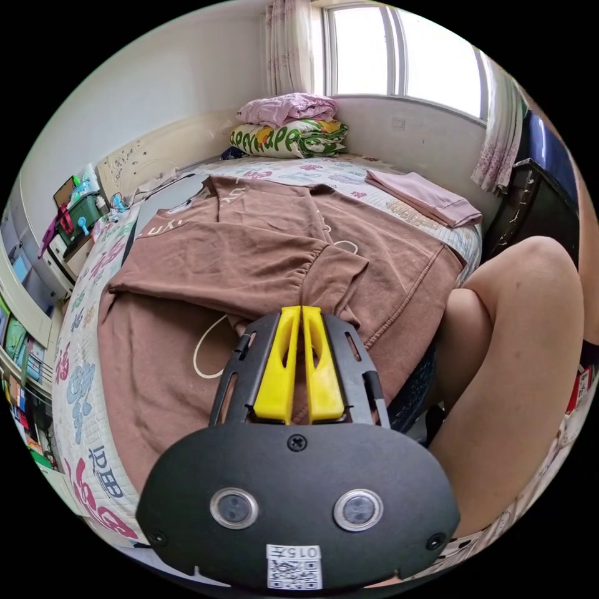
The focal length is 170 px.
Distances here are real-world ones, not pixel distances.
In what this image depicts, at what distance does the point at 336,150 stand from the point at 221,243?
69.39 inches

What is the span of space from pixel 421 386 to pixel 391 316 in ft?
0.419

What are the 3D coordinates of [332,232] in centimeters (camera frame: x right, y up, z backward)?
(6.5, 16.1, -36.5)

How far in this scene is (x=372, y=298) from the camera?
249 mm

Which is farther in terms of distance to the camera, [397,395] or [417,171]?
[417,171]

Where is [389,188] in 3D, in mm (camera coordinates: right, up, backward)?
(392, 534, -634)

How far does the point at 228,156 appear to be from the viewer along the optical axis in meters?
1.558

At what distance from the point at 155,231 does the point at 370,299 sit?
685mm

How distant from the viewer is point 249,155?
1.532 metres

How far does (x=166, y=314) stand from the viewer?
25.3cm

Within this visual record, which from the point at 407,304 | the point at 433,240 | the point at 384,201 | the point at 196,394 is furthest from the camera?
the point at 384,201

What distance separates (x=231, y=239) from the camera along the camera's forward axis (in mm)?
341

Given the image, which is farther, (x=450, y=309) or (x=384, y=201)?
(x=384, y=201)

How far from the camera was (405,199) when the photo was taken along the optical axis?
0.574 meters

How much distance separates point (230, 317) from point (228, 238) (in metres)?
0.207

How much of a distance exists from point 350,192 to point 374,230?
34.3 cm

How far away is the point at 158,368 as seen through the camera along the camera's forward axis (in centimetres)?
19.5

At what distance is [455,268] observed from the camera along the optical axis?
33.6 centimetres

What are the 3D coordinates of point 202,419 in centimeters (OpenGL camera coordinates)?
(-12.1, -13.6, -16.2)

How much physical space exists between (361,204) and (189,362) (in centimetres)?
60.8

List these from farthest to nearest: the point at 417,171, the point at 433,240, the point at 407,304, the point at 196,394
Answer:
the point at 417,171
the point at 433,240
the point at 407,304
the point at 196,394

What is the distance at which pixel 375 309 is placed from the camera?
23.9 centimetres

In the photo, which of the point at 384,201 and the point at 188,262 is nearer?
the point at 188,262
